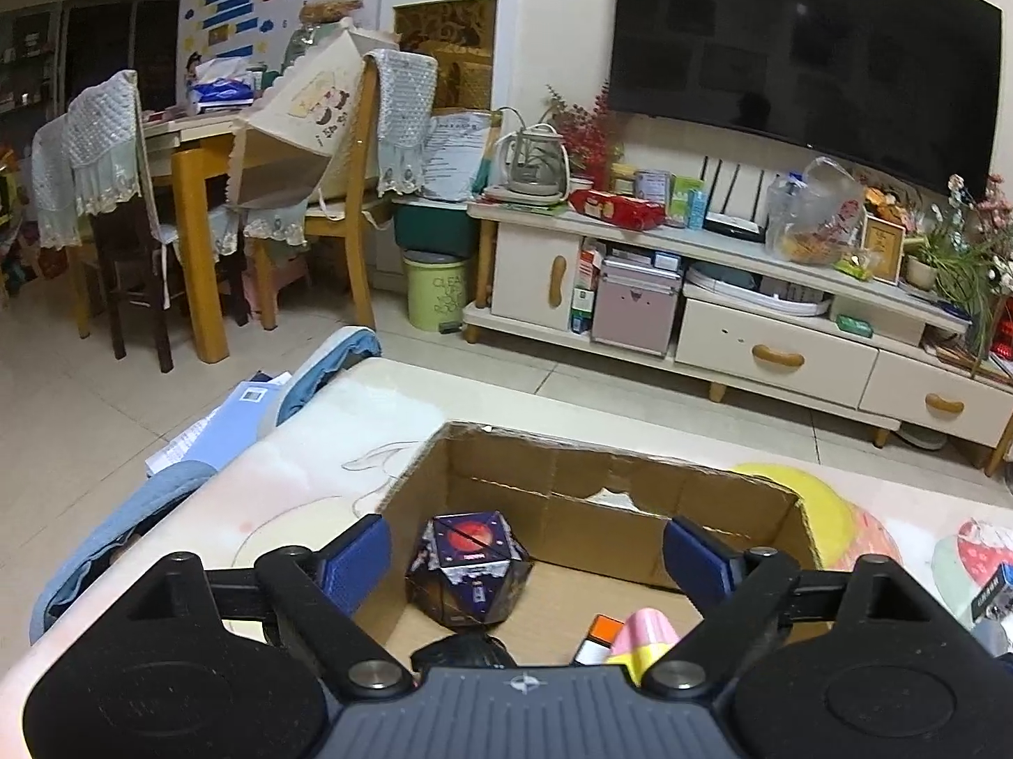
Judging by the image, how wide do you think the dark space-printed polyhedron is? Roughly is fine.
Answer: 0.06 m
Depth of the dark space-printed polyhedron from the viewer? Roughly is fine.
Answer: 0.25 m
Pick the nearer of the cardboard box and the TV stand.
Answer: the cardboard box
